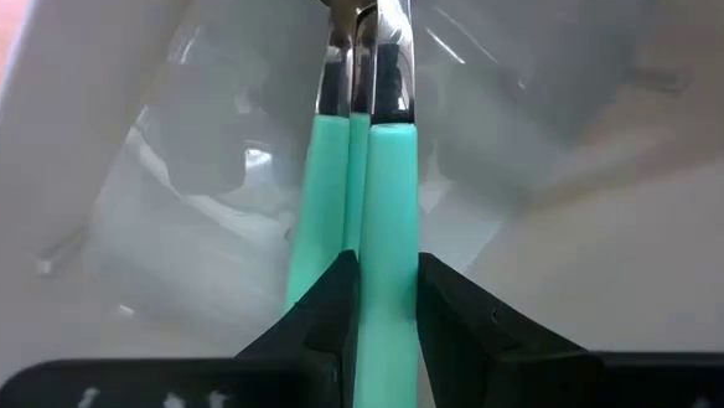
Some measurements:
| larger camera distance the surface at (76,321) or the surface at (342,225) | The surface at (76,321) |
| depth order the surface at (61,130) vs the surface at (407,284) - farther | The surface at (61,130) |
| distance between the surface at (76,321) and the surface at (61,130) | 0.08 m |
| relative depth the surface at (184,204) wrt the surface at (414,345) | 0.04 m |
